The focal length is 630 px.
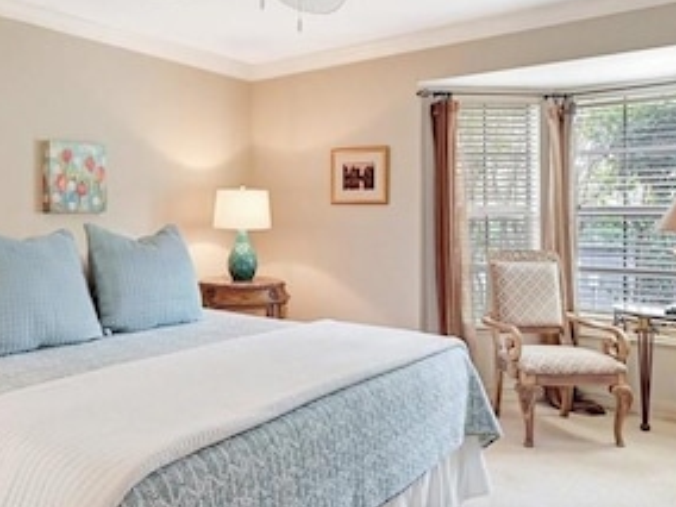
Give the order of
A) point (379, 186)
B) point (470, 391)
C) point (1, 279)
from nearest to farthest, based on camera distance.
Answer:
point (1, 279), point (470, 391), point (379, 186)

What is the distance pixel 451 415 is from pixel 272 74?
3.16 metres

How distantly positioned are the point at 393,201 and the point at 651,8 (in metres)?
1.83

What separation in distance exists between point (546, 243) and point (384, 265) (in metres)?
1.16

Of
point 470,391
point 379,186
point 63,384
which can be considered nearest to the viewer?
point 63,384

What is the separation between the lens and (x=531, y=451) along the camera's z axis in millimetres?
3914

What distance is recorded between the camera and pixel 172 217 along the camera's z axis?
438 cm

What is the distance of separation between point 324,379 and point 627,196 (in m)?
3.37

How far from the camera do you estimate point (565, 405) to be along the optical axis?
15.3ft

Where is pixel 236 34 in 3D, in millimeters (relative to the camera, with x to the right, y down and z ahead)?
(-695, -1476, 4105)

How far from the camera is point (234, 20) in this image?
12.4 feet

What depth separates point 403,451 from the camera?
8.07 ft

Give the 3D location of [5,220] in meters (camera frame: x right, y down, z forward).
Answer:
(-1.87, -0.18, 3.25)

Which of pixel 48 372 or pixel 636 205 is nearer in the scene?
pixel 48 372

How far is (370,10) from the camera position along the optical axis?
378cm

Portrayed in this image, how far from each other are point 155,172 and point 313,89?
55.8 inches

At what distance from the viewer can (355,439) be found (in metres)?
2.18

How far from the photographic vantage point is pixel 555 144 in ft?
15.8

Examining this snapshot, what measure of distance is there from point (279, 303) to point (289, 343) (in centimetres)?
191

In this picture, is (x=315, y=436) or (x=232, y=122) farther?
(x=232, y=122)

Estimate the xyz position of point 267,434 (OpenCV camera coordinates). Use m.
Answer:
(-0.22, 0.51, 1.83)

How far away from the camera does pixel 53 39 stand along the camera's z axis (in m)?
3.44

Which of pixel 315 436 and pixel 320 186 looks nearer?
pixel 315 436
